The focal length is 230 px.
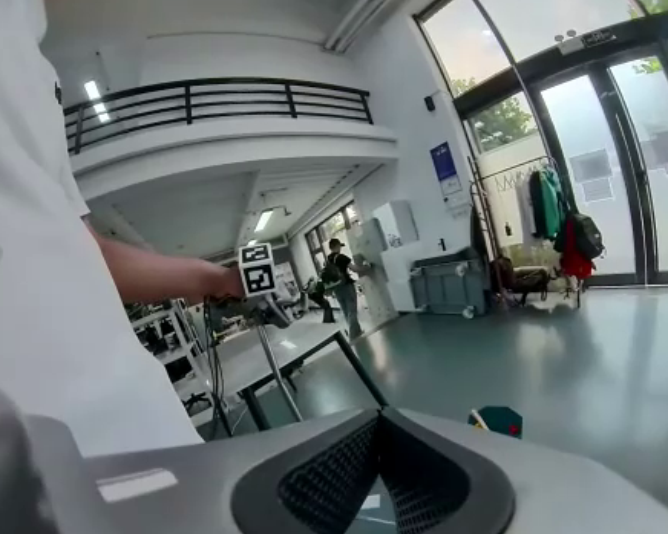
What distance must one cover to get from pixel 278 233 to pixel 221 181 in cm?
234.8

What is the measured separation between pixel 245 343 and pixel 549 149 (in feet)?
11.08

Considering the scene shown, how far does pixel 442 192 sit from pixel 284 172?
228.8cm

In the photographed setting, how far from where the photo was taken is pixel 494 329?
1.80 m

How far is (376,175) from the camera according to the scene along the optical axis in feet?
12.46

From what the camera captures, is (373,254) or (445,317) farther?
(373,254)

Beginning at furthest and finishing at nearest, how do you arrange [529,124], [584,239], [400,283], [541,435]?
[400,283]
[529,124]
[584,239]
[541,435]

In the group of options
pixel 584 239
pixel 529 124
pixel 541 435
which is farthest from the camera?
pixel 529 124

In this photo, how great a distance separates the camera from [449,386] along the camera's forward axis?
1.32m

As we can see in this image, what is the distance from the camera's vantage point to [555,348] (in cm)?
113.4

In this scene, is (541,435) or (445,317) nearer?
(541,435)

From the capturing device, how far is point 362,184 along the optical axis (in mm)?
4135

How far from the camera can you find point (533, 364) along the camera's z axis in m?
1.10

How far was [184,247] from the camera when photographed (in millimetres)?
4763

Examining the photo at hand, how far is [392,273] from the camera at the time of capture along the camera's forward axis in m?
3.45

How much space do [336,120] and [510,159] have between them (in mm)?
2366

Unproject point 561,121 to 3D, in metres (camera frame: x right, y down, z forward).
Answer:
(2.278, -1.682, 1.553)

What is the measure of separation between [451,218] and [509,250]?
2.888ft

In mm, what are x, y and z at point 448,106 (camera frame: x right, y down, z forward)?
(1325, -2090, 2437)

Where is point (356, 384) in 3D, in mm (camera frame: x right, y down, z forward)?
(165, 1022, 1853)

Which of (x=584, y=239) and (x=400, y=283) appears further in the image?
(x=400, y=283)

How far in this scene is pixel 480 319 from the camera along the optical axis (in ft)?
7.06

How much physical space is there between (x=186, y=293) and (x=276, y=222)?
4.69 m
